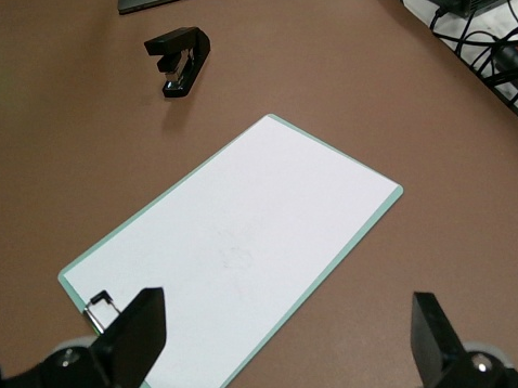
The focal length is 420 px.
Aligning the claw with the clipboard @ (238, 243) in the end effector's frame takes 7.1 cm to the left and 6.9 cm down.
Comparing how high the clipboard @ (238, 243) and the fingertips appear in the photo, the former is higher.
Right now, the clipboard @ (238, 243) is 28.1 cm from the gripper tips.
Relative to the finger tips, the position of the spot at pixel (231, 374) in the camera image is lower.
